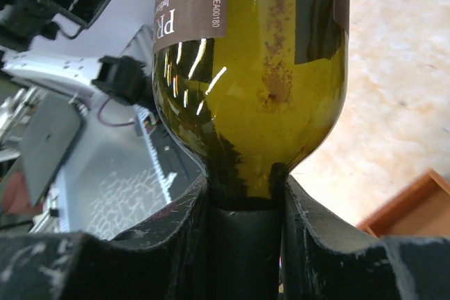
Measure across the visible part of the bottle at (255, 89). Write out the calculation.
Physical size ≈ 7.0 cm
Edge pixels: (153, 89), (345, 89)
Size in pixels = 345 - 153 = 192 px
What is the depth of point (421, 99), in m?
0.367
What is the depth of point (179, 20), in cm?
9.8
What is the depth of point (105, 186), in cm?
73.3
